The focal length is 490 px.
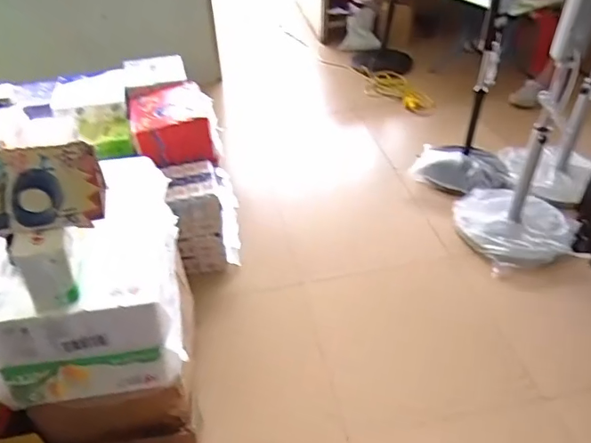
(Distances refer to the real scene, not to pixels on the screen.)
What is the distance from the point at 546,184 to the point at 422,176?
61.0cm

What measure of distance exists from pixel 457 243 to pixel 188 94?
127.6 centimetres

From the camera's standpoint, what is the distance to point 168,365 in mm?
1095

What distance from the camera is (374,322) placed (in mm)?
2003

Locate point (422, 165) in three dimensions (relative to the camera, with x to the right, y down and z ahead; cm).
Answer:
(60.6, -27.2, 242.5)

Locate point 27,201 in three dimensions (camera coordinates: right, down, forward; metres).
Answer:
(-0.500, -0.037, 0.885)

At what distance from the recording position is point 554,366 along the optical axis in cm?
181.0

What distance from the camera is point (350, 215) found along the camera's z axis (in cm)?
224.4

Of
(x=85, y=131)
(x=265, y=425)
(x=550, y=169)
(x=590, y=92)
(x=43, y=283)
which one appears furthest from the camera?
(x=550, y=169)

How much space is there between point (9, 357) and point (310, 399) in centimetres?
111.1

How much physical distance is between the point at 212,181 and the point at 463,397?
47.85 inches

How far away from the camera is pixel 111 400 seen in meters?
1.132

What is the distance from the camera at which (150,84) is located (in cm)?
209.3

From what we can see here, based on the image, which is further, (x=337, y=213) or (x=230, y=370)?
(x=337, y=213)

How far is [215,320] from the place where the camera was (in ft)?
6.086

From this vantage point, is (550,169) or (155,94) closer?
(155,94)

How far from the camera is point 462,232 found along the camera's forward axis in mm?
2095

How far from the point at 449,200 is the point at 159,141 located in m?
1.304

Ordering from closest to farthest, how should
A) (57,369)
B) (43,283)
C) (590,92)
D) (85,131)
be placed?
(43,283), (57,369), (85,131), (590,92)

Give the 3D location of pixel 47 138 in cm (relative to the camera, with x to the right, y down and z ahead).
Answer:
(-87.1, -29.3, 167.4)

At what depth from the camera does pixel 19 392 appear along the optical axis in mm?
1045

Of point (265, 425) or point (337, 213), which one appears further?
point (337, 213)

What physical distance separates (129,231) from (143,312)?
304mm
